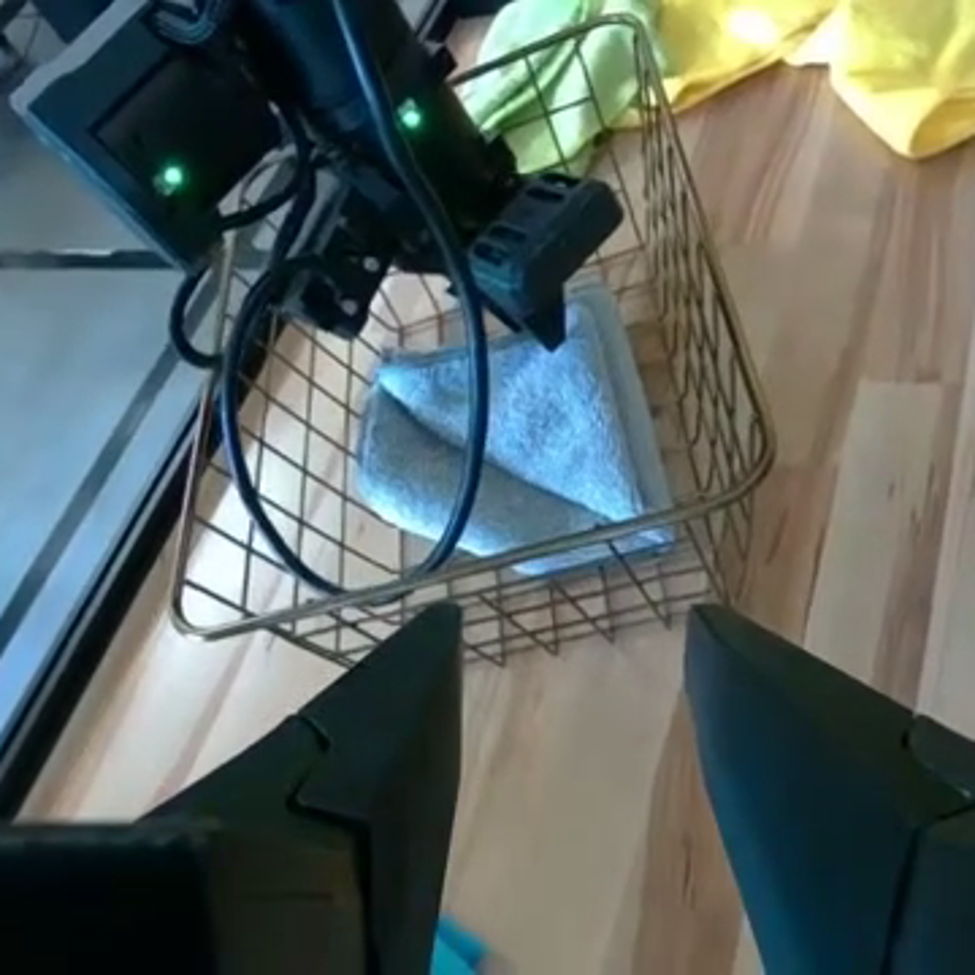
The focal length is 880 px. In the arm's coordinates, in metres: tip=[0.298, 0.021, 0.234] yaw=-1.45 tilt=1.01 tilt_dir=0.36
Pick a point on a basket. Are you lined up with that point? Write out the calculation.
Basket: at (659, 242)
Spot straight below the gripper: (798, 946)
Gap right in the picture ≈ -0.008 m
Gap up in the picture ≈ 0.365 m
Picture right, in the arm's axes = (cos(yaw), sin(yaw)) = (cos(-1.45), sin(-1.45)) = (0.121, -0.993)
Picture up, in the arm's axes = (-sin(yaw), cos(yaw)) = (0.993, 0.121)
Move = gap right × picture right + gap up × picture up = -0.008 × (0.121, -0.993) + 0.365 × (0.993, 0.121) = (0.361, 0.052) m
New position = tip + move = (0.298, 0.021) + (0.361, 0.052) = (0.659, 0.073) m
Length of the move = √(0.361² + 0.052²) = 0.365 m
Lined up (within 0.02 m)? 0.365 ≥ 0.02, so no
